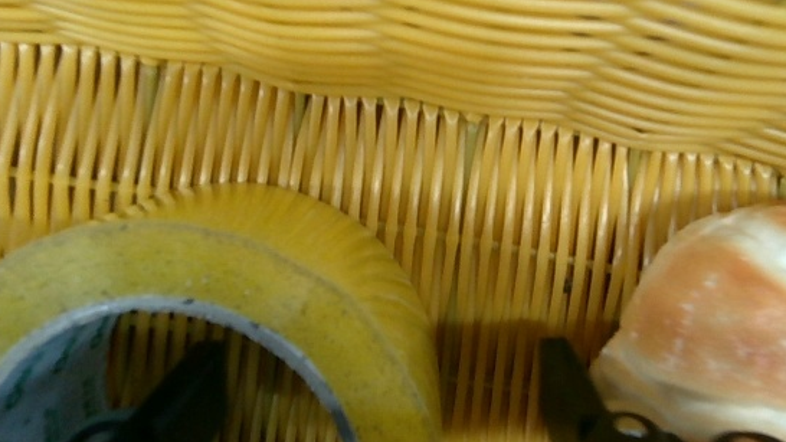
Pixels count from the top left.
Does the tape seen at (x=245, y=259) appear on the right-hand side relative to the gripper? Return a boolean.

False

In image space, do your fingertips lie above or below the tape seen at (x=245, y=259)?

Below

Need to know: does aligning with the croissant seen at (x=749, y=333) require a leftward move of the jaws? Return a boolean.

False

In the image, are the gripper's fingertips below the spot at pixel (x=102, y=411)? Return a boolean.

False

